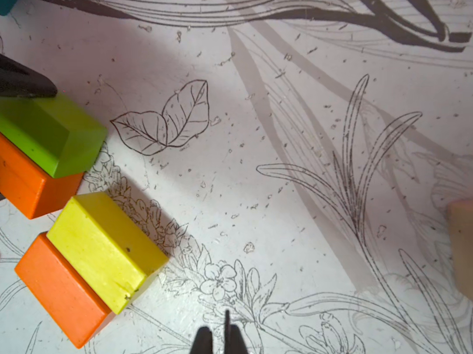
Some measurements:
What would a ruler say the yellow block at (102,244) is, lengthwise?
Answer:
5.9 centimeters.
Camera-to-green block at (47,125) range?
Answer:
16.0 centimeters.
